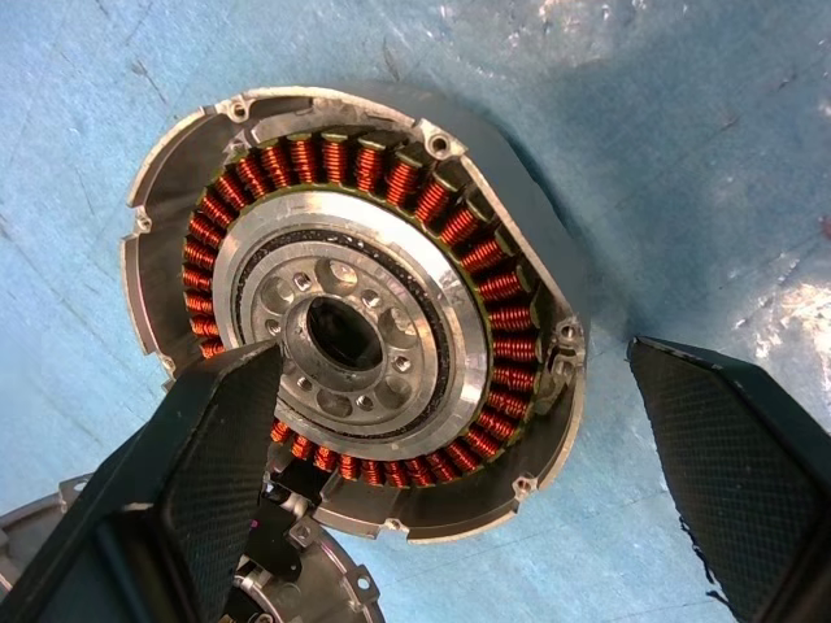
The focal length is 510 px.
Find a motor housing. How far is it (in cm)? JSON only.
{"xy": [352, 317], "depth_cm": 10.2}
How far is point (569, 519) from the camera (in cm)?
13.5
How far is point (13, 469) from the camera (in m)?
0.263
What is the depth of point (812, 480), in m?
0.058
